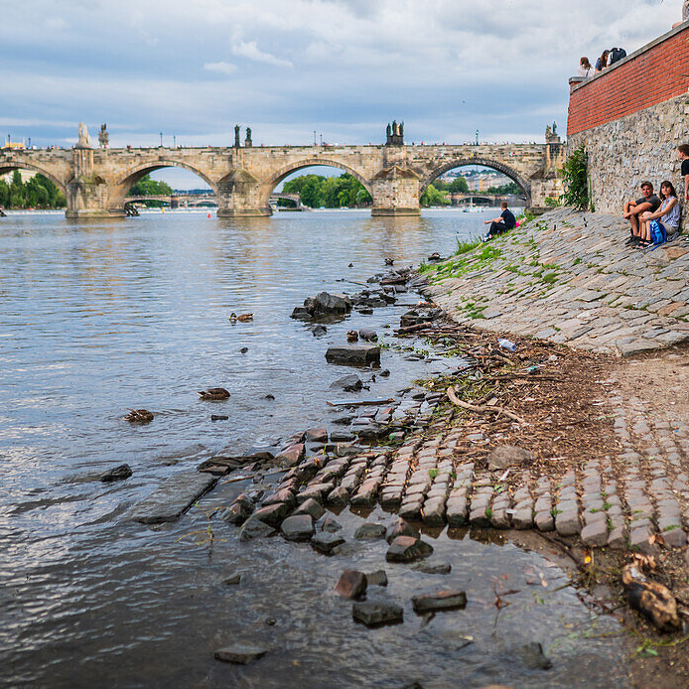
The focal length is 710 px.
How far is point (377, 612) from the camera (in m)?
3.990
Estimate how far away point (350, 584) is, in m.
4.242
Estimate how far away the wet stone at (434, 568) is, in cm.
446.5
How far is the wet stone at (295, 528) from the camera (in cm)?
503.5
